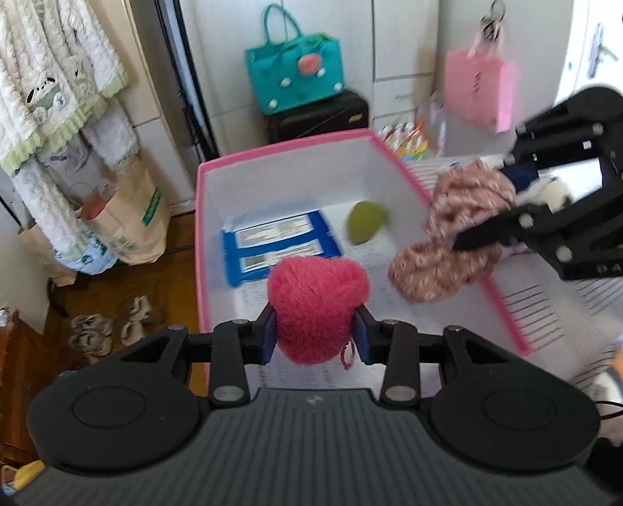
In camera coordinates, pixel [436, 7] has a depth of 32.1 in.
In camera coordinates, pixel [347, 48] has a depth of 35.5 in.
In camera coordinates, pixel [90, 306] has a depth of 40.8 in.
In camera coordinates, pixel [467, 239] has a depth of 5.3 in.
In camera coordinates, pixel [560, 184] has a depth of 11.8 in.
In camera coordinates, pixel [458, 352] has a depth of 3.1 in.
